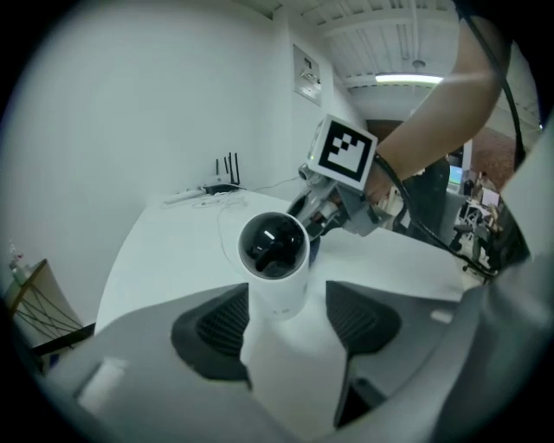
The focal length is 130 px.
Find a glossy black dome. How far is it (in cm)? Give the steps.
Position in the image: (272, 242)
Edges: (242, 261), (302, 231)
Span in the image = sqrt((302 - 242)^2 + (261 - 231)^2) = 67 px
Actual span ≈ 5.7 cm
Distance = focal length * actual span / span in the image = 130 * 5.7 / 67 = 11.1 cm
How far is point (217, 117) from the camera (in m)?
0.737
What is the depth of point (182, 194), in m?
0.678
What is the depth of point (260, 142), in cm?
102.9
